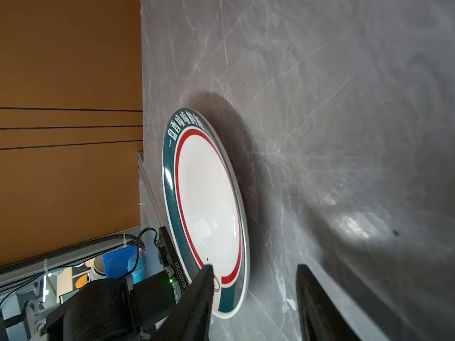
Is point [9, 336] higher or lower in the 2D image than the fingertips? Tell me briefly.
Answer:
Point [9, 336] is lower in the 2D image.
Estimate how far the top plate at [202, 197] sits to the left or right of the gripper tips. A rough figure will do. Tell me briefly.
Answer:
2in to the left or so.
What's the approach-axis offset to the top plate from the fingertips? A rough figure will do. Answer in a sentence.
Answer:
I'd say 4in.
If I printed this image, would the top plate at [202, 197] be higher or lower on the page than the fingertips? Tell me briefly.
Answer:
In the image, the top plate at [202, 197] appears higher than the fingertips.
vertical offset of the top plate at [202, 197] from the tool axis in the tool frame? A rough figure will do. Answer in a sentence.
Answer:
Move the gripper 1in down.
